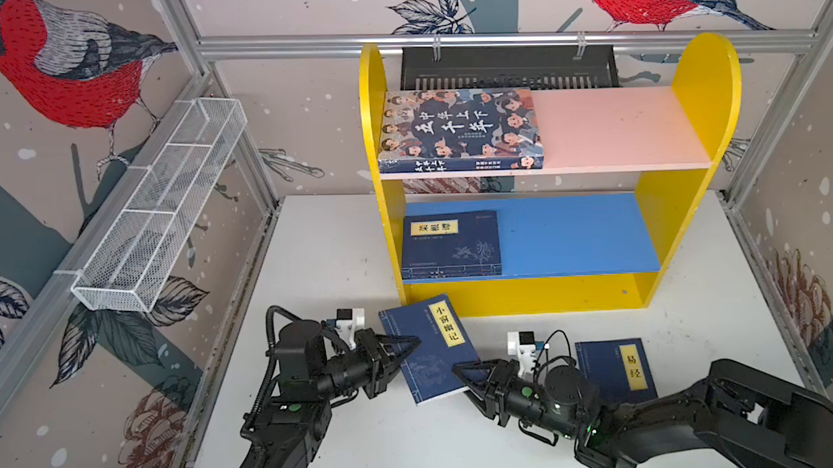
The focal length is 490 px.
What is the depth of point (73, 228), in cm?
69.4
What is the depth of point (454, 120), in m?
0.74
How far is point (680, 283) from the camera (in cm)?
107.1
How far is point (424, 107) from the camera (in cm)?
76.3
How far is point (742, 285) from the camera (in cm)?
108.0
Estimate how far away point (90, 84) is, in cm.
72.1
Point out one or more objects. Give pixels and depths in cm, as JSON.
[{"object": "colourful illustrated thick book", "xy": [425, 130], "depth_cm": 72.3}, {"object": "blue book under colourful book", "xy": [443, 245], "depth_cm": 92.8}, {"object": "yellow pink blue bookshelf", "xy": [619, 181], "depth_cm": 125.2}, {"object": "black vent panel", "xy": [456, 68], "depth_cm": 95.5}, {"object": "white wire mesh basket", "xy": [124, 269], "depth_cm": 70.6}, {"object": "horizontal aluminium frame bar", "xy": [748, 39], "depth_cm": 93.7}]
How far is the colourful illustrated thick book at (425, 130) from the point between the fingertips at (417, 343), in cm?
34.5
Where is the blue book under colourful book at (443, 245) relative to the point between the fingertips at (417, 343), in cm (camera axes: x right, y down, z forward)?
3.4, -16.1, 12.6
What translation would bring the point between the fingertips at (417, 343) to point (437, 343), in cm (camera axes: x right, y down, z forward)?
3.2, -0.1, 0.0
